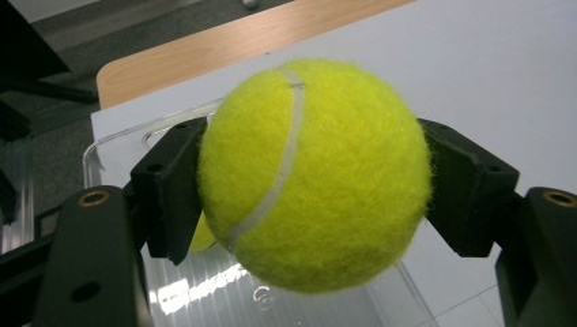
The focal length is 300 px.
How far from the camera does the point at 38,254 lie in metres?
0.067

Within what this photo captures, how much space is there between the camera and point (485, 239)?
0.264 ft

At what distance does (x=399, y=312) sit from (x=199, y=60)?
347 mm

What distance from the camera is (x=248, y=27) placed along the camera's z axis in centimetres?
39.8

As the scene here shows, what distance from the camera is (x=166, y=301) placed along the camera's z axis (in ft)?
0.714

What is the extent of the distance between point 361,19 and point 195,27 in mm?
1282

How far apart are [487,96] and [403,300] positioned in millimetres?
218

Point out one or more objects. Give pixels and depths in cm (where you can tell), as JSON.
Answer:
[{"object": "clear plastic tray", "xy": [119, 139]}, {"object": "yellow tennis ball", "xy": [320, 170], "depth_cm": 5.3}]

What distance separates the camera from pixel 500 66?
31.1 centimetres

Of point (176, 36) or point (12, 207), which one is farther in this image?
point (176, 36)

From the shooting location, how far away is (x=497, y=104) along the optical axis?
0.288m

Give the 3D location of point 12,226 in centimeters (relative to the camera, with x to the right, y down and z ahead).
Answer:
(-90.0, 20.6, 95.8)

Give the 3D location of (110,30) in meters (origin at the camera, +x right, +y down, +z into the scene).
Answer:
(-0.875, -0.655, 1.442)

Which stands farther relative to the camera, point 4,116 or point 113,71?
point 4,116

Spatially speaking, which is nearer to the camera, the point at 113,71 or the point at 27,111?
the point at 113,71

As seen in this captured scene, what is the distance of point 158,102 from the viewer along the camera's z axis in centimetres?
31.8

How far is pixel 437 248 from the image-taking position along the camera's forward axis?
0.227 metres

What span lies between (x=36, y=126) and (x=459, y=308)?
4.922ft
